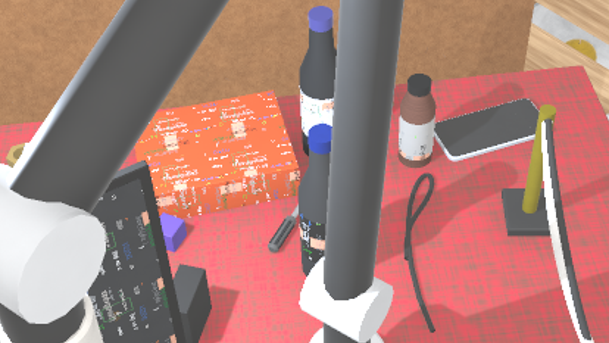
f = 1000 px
I'm checking: the phone near (487, 130) further than 330 centimetres from the camera? True or false? False.
Can you tell me which is farther away, the spot at pixel (189, 109) or the box near (193, 302)? The spot at pixel (189, 109).
The bottle near (318, 72) is how far from the camera? Round it. Write numbers in words. One hundred twenty-six centimetres.
Please tell me the depth of the block near (172, 231) as seen from the camera. Round it. Write numbers in words. One hundred twenty-five centimetres.
Next: the spot at pixel (309, 237) or the spot at pixel (456, 152), which is closer to the camera? The spot at pixel (309, 237).
